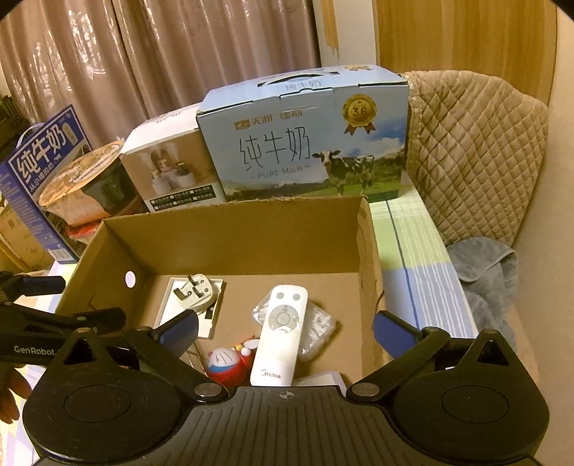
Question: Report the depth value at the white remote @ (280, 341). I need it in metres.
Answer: 0.251m.

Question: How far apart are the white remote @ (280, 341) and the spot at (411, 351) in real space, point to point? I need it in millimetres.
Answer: Just about 194mm.

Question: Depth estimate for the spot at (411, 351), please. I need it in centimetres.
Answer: 7.2cm, roughly.

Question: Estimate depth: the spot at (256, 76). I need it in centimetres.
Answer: The spot at (256, 76) sits about 103.6cm away.

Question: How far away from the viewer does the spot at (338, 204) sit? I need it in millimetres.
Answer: I'd say 250mm.

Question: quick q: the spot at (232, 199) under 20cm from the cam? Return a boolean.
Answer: false

